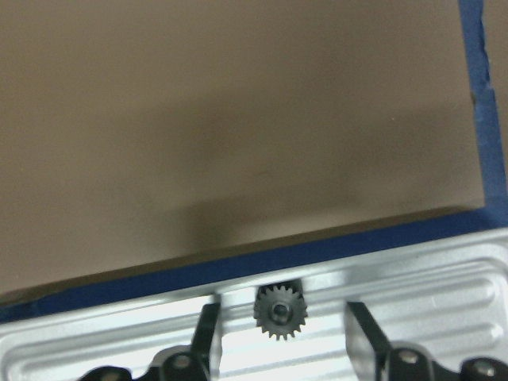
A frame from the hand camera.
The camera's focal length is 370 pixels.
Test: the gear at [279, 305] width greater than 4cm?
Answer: Nope
